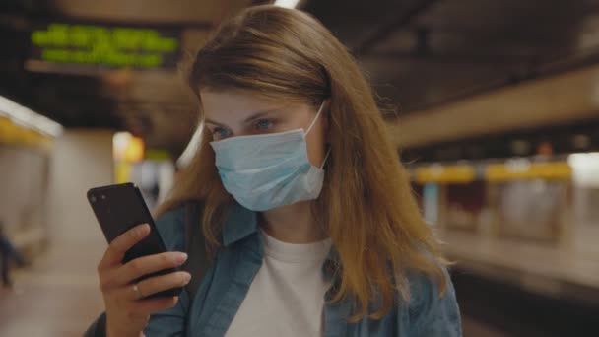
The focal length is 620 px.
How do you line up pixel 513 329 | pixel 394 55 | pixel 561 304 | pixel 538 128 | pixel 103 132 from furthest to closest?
pixel 103 132, pixel 538 128, pixel 561 304, pixel 513 329, pixel 394 55

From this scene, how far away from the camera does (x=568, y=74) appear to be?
8.85 m

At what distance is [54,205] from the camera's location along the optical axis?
611 inches

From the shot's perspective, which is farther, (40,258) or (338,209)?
(40,258)

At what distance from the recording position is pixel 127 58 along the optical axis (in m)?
5.64

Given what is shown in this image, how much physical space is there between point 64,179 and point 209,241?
15.1 meters

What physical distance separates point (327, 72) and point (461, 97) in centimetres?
892

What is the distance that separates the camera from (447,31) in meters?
7.53

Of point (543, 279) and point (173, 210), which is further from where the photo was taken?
point (543, 279)

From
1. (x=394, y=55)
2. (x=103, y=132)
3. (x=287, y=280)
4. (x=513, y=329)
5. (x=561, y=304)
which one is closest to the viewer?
(x=287, y=280)

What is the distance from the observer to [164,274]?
3.94 feet

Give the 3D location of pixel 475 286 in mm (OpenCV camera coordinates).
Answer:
(3790, 2538, 13445)

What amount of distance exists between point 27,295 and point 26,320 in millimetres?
1949

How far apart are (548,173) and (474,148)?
4772 millimetres

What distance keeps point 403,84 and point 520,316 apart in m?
4.41

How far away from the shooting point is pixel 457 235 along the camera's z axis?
26172mm

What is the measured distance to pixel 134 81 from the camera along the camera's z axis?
10.9 metres

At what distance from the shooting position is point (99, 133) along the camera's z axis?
634 inches

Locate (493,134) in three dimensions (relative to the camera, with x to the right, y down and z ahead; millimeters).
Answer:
(4934, -866, 15898)

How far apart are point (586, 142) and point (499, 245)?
10.9 meters

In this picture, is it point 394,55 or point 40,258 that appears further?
point 40,258

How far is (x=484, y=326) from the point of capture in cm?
888

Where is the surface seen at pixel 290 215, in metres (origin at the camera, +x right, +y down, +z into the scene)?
(-0.02, 0.12, 1.57)
